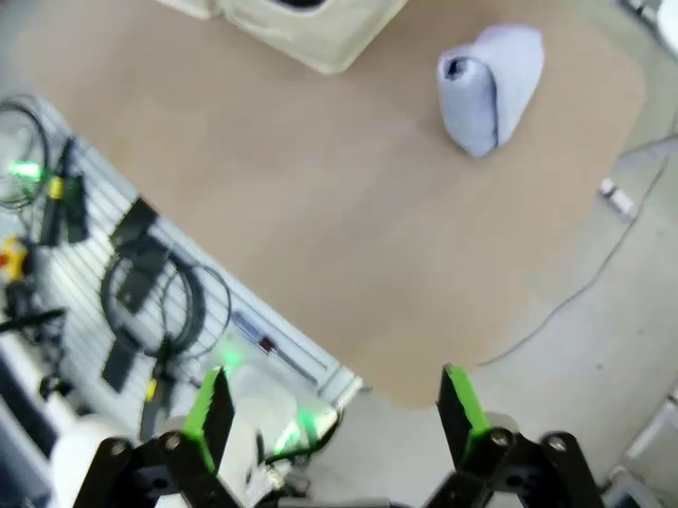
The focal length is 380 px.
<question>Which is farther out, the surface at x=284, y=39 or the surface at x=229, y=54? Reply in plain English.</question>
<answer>The more distant is the surface at x=229, y=54.</answer>
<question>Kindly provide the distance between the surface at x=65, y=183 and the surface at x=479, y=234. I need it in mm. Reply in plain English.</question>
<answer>821 millimetres</answer>
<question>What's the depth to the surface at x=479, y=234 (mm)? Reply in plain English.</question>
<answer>442 millimetres.</answer>
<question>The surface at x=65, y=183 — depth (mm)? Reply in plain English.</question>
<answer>It's roughly 682 millimetres from the lens.</answer>
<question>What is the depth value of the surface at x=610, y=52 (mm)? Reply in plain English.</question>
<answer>It's roughly 396 millimetres from the lens.</answer>
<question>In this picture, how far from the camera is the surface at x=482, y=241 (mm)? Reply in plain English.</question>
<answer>I'd say 442 millimetres.</answer>
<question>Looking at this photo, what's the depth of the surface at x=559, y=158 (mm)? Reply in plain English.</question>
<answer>It's roughly 421 millimetres from the lens.</answer>
